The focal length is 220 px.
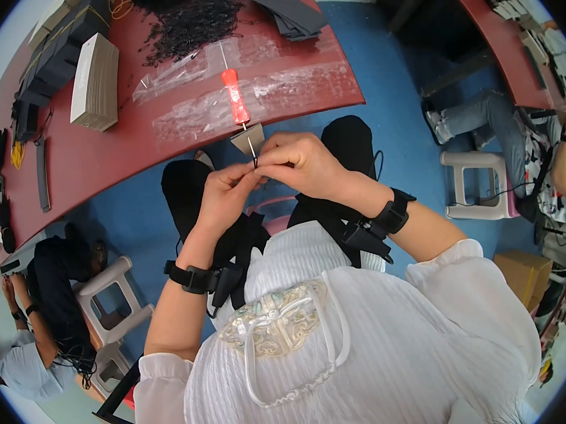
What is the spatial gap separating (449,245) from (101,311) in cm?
159.7

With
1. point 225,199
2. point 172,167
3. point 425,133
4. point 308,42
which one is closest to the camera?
point 308,42

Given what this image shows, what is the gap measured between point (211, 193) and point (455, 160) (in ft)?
3.946

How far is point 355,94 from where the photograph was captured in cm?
19.7

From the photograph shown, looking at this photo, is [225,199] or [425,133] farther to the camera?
[425,133]

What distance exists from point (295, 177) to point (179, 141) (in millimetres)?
134

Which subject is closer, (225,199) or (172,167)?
(225,199)

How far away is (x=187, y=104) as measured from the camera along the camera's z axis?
0.635 ft

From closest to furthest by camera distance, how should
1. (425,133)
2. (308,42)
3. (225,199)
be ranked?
1. (308,42)
2. (225,199)
3. (425,133)

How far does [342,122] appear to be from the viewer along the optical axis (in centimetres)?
50.9

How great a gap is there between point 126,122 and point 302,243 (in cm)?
31.5

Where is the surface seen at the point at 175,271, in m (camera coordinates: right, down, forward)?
(-0.143, 0.081, 0.258)

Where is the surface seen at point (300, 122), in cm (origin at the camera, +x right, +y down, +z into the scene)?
(7.8, -38.6, 88.1)

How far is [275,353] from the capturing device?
171 millimetres

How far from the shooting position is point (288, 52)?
0.625ft

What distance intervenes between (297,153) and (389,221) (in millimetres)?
138

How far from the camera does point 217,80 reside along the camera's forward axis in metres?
0.191

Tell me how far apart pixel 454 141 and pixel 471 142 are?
157 mm

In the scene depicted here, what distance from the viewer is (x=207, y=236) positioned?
260mm

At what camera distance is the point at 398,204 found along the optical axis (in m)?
0.237

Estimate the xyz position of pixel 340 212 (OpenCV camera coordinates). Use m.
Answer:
(0.101, 0.002, 0.375)

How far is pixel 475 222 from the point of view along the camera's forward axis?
77.5cm
